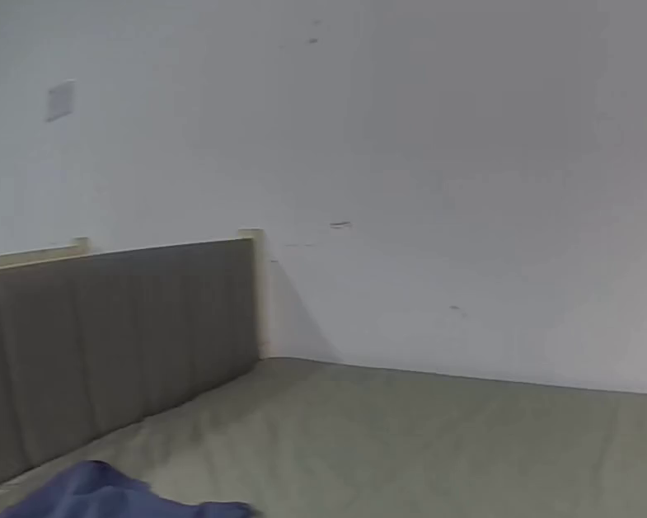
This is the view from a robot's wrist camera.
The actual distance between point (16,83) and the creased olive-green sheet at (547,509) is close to 3.1 metres.
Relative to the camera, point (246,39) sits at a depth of 1.5 metres.
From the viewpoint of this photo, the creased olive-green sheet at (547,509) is 0.6 metres away.
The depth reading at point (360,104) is 1.3 metres.
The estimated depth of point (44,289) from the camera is 0.7 metres.
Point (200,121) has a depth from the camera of 1.6 metres.
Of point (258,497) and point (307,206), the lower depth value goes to point (258,497).
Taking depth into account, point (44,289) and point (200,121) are 1.0 metres apart.
